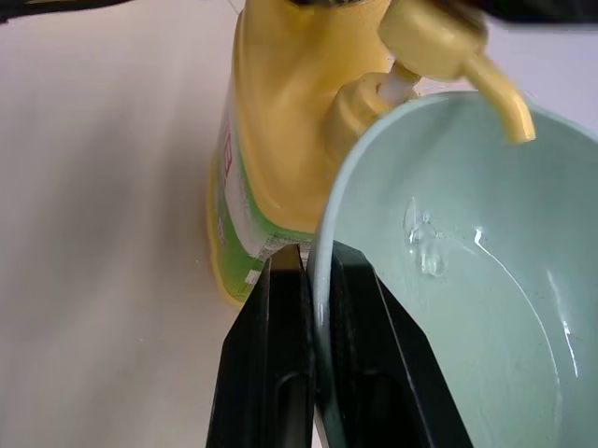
camera to the point at (x=423, y=23) distance pls
Roughly is fine.
Answer:
Approx. 0.09m
From this vantage point, how far off is the pump spout near (x=500, y=97)? Roughly is fine.
Answer:
Approx. 0.09m
Where along the depth axis is the point at (x=484, y=188), counting from the camera? Roughly is fine.
Answer:
Approx. 0.13m
What's the range from the camera to the point at (x=254, y=196)? Roughly is fine.
Answer:
Approx. 0.15m
Where along the depth axis is the point at (x=440, y=224), counting from the camera? Roughly is fine.
Answer:
Approx. 0.14m
What's the straight distance from the pump spout near (x=500, y=97) over to the point at (x=254, y=196)? Roughly is fine.
Answer:
Approx. 0.09m
Distance from camera: which is greater, the point at (x=505, y=347) or the point at (x=343, y=121)?
Answer:
The point at (x=505, y=347)
the depth at the point at (x=295, y=145)? Roughly is fine.
Answer:
Approx. 0.13m
